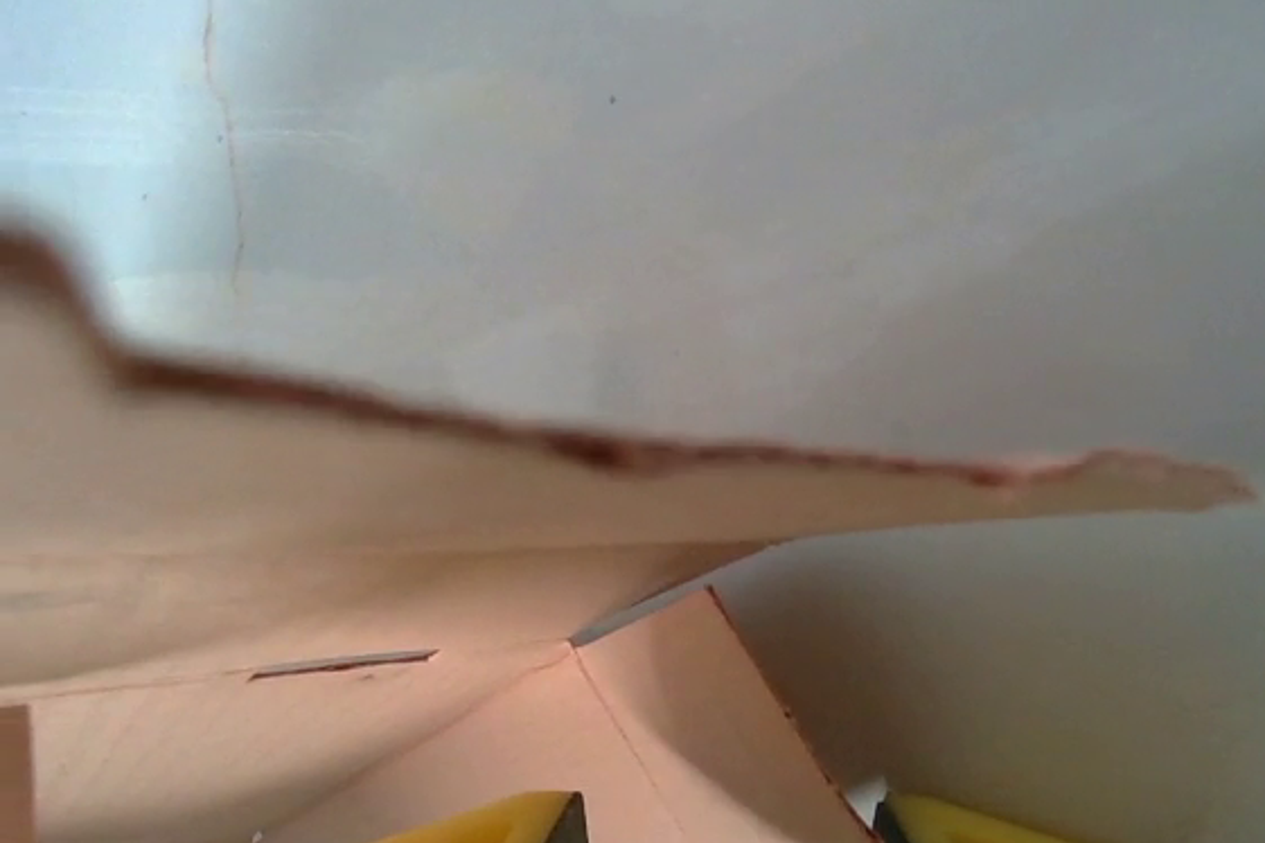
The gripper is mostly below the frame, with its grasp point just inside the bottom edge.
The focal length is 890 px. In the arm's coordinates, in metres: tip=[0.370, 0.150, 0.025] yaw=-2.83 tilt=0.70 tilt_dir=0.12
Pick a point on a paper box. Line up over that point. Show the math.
Paper box: at (657, 767)
Spot straight below the gripper: (744, 823)
Error right in the image ~ -0.014 m
Error up in the image ~ -0.001 m
Image right, in the arm's axes = (cos(yaw), sin(yaw)) = (cos(-2.83), sin(-2.83)) = (-0.952, -0.307)
Image up, in the arm's axes = (-sin(yaw), cos(yaw)) = (0.307, -0.952)
Move = error right * image right + error up * image up = -0.014 * (-0.952, -0.307) + (-0.001) * (0.307, -0.952) = (0.013, 0.005) m
Target = tip + move = (0.370, 0.150) + (0.013, 0.005) = (0.383, 0.155) m
Distance to move = sqrt(0.013**2 + 0.005**2) = 0.014 m
Lined up to begin with (within 0.02 m)? 0.014 < 0.02, so yes
